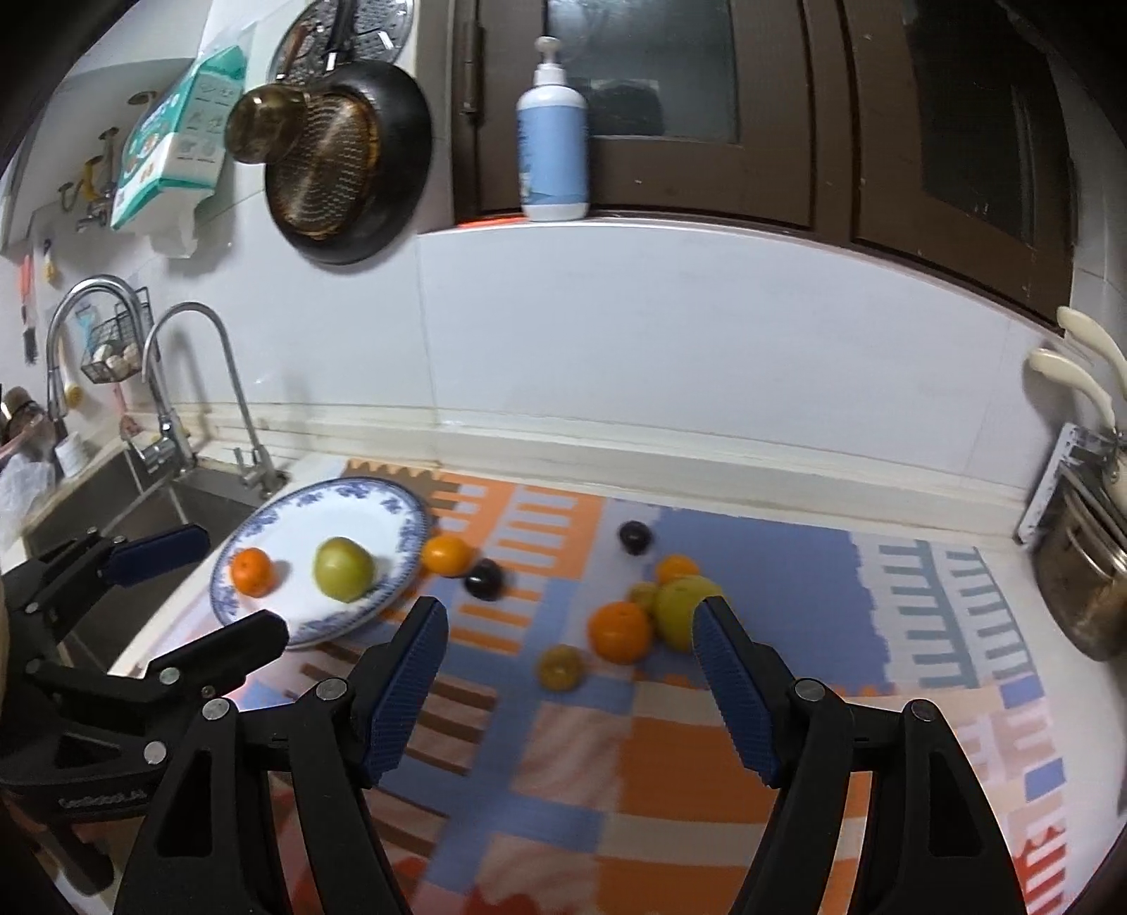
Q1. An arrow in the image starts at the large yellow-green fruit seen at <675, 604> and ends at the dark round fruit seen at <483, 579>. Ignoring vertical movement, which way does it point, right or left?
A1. Left.

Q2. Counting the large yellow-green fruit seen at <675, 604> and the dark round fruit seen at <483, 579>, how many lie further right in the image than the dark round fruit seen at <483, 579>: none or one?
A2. One.

